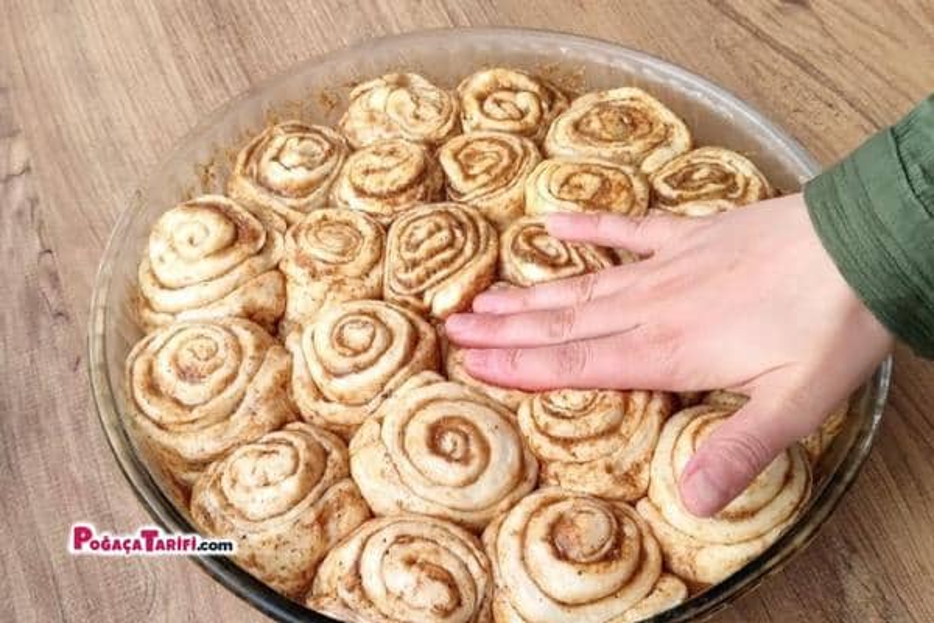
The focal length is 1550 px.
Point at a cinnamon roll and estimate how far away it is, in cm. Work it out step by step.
Pixel: (442, 454)
Edge pixels: (351, 441), (537, 469)
Apparent size = √((537 - 351)² + (469 - 441)²) = 188 px
True size ≈ 6.8 cm
Depth = focal length · true size / apparent size = 1550 · 6.8 / 188 = 56.1 cm
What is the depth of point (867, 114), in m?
0.731
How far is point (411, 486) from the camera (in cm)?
55.1
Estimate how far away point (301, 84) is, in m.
0.698
